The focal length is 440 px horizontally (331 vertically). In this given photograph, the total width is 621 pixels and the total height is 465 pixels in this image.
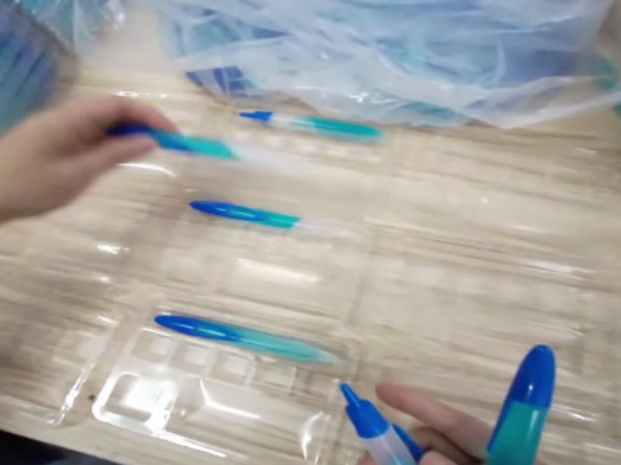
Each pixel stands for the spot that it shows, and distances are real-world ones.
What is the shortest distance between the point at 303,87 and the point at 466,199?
0.523 feet

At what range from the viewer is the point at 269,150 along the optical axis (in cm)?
36.0

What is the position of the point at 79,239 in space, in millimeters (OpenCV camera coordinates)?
(-186, 7, 334)

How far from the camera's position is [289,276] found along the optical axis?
1.051ft

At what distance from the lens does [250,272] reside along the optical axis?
31.9 centimetres

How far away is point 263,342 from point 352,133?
0.228m

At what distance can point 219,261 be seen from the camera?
32.3 centimetres

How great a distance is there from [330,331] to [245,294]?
68mm

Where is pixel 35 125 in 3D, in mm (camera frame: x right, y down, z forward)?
(-132, -68, 197)

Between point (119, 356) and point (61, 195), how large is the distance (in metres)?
0.150

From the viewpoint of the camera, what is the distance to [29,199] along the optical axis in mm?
200

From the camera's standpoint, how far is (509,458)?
0.185 metres

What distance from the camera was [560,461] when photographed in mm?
273

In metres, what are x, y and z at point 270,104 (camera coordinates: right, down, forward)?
(-0.037, -0.149, 0.387)

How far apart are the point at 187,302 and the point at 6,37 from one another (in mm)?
319

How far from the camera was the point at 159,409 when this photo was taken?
0.256 metres

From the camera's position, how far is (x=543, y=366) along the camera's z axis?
189 mm
